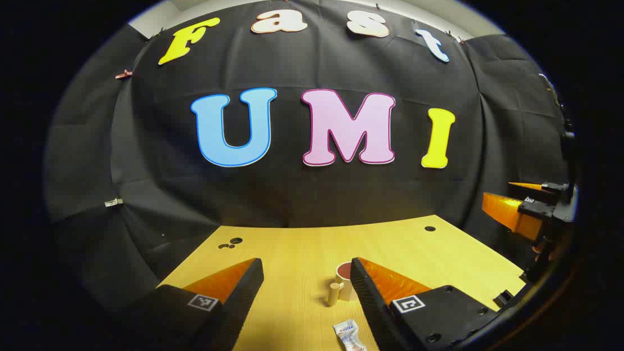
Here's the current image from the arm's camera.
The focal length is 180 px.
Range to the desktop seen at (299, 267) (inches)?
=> 18.9 inches
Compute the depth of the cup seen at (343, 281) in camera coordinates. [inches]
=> 12.6 inches
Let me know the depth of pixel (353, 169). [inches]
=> 26.1 inches
